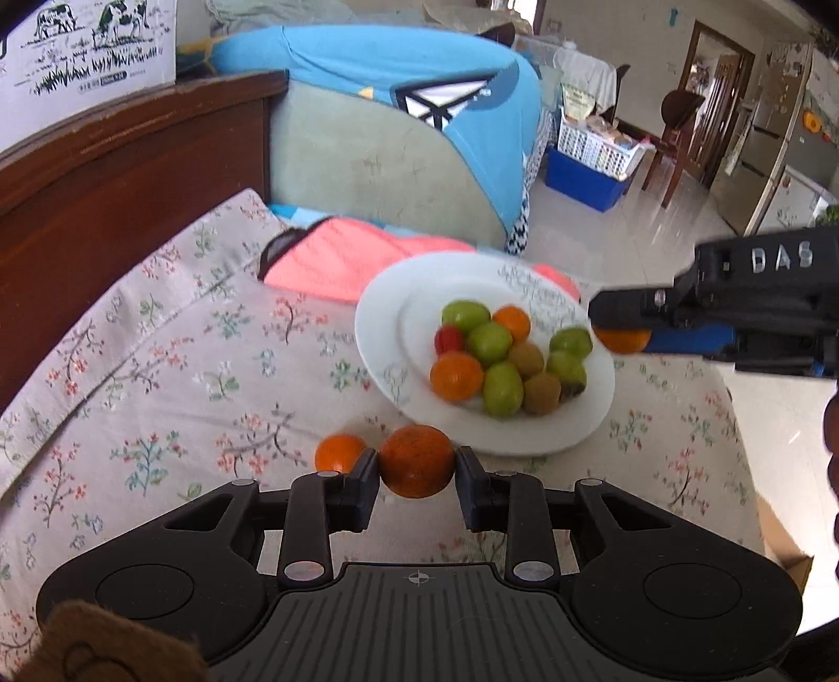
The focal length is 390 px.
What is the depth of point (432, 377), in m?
0.242
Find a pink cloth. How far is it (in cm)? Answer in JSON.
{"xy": [336, 261], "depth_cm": 31.8}
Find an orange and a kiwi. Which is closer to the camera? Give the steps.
Orange: pixel (418, 458), depth: about 13.7 cm
Kiwi: pixel (543, 389), depth: about 24.3 cm
Depths: 13.7 < 24.3
Answer: orange
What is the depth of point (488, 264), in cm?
34.8
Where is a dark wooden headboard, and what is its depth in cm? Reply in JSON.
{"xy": [103, 209], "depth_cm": 21.4}
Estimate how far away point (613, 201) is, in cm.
159.8
